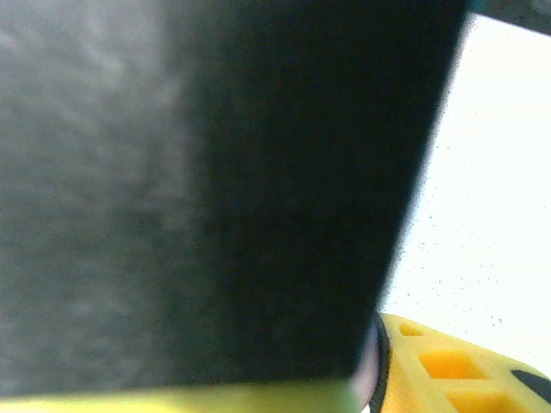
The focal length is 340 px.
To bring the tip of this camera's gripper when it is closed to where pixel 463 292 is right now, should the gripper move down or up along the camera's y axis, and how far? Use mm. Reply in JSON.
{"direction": "down", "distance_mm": 40}

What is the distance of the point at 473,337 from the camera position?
29.2 centimetres

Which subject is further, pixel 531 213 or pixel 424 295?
pixel 531 213

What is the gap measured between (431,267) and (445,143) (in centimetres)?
13.0

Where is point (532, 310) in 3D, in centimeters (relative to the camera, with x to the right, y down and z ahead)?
(23.9, 9.4, 31.1)

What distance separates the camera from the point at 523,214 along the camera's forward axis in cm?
33.8

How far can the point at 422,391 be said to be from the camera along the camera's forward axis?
55mm

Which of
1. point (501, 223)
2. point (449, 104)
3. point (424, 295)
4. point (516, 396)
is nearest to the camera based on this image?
point (516, 396)

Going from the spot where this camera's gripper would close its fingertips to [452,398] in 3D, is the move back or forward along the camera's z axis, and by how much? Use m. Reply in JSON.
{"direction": "back", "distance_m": 0.038}

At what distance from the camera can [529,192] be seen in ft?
1.139

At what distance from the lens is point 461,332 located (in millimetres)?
291

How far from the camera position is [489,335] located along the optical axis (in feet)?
0.971

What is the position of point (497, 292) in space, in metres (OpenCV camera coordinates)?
(0.204, 0.076, 0.309)

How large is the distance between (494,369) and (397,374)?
0.018m

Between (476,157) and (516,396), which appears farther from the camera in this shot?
(476,157)

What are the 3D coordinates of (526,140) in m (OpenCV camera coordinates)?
(0.273, -0.076, 0.365)

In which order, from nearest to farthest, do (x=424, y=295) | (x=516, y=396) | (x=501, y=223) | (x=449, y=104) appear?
(x=516, y=396), (x=424, y=295), (x=501, y=223), (x=449, y=104)

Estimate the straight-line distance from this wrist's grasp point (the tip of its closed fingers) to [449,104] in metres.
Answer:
0.353

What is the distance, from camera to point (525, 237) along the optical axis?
331 mm

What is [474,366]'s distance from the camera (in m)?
0.063

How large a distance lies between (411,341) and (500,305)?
29.7 cm

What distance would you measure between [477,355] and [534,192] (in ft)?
1.200

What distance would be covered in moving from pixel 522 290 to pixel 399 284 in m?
0.127

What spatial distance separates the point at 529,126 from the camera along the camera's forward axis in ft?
1.221

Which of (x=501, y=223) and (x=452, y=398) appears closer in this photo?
(x=452, y=398)

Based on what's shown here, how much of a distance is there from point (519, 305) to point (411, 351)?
317mm

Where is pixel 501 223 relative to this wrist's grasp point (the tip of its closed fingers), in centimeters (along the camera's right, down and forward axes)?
(22.1, -2.1, 23.7)
